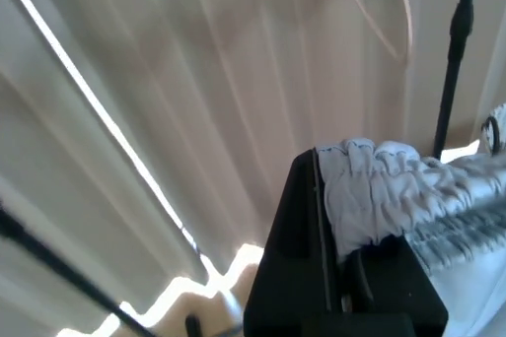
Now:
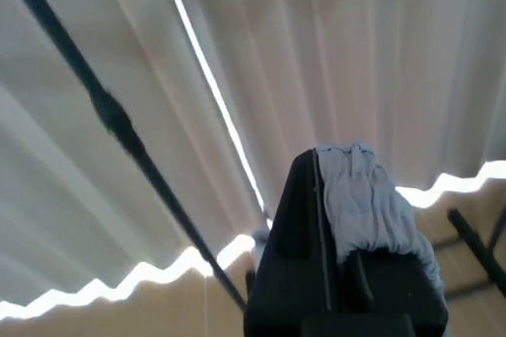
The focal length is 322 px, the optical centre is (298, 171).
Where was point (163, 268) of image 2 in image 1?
[90, 332]
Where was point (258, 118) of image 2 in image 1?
[174, 160]
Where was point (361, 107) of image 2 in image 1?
[279, 136]
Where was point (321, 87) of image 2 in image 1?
[235, 121]
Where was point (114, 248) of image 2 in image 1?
[25, 321]
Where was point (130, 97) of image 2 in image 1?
[18, 155]
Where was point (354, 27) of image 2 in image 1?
[259, 62]
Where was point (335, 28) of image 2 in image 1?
[240, 64]
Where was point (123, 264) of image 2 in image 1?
[39, 335]
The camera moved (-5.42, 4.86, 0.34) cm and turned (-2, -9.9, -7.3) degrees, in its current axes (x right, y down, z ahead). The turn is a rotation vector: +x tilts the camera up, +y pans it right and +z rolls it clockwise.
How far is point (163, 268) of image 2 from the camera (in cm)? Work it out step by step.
In image 1: (90, 332)
Lens distortion: small
With the camera's turn undone = (90, 332) rotated by (2, 9.9, 7.3) degrees = (148, 283)
Shift in x = 148 − 163 = -15 px
Pixels from centre = 148 − 298 = -150 px
Depth = (focal length × move right − pixels from centre × move ahead) ÷ shift = (322 × (-5.42) − (-150) × 0.34) ÷ (-15) = (-1745.24 − (-51)) ÷ (-15) = -1694.24 ÷ (-15) = 112.9 cm
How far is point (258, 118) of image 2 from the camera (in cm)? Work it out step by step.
In image 1: (174, 160)
Lens distortion: small
With the camera's turn undone = (174, 160) rotated by (2, 9.9, 7.3) degrees = (237, 138)
Shift in x = 237 − 258 = -21 px
Pixels from centre = 237 − 298 = -61 px
Depth = (focal length × move right − pixels from centre × move ahead) ÷ shift = (322 × (-5.42) − (-61) × 0.34) ÷ (-21) = (-1745.24 − (-20.74)) ÷ (-21) = -1724.5 ÷ (-21) = 82.1 cm
